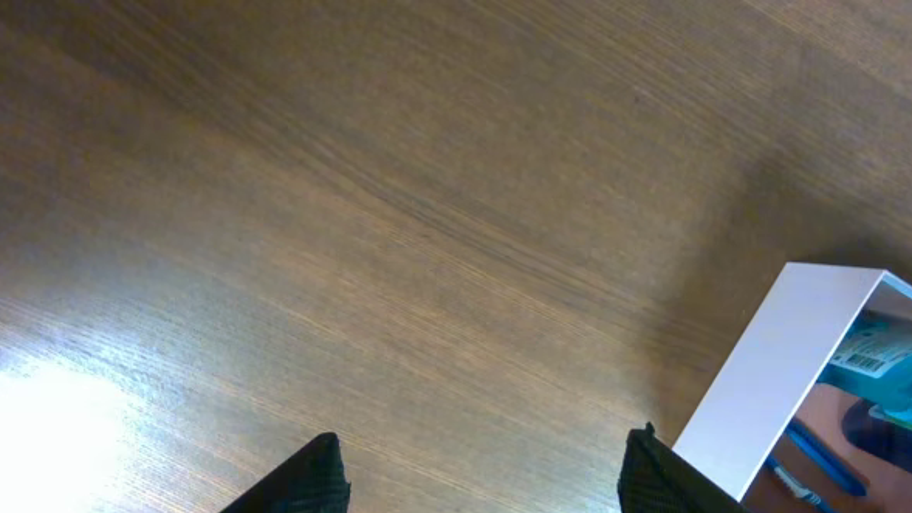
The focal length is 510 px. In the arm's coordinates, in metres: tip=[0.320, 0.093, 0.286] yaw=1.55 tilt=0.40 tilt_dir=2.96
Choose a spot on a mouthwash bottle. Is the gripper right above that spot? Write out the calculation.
Mouthwash bottle: pixel (908, 369)
Going straight down, the gripper lands at: (460, 300)
Offset right in the picture: about 0.274 m
Offset up in the picture: about -0.031 m
Picture right, in the arm's axes = (cos(yaw), sin(yaw)) = (cos(1.55), sin(1.55)) = (0.021, 1.000)
Picture up, in the arm's axes = (-sin(yaw), cos(yaw)) = (-1.000, 0.021)
Move = offset right * picture right + offset up * picture up = 0.274 * (0.021, 1.000) + (-0.031) * (-1.000, 0.021) = (0.037, 0.273) m
Goal = tip + move = (0.320, 0.093) + (0.037, 0.273) = (0.357, 0.366) m
Length of the move = sqrt(0.037^2 + 0.273^2) = 0.275 m
Lined up (within 0.02 m)? 0.275 >= 0.02, so no
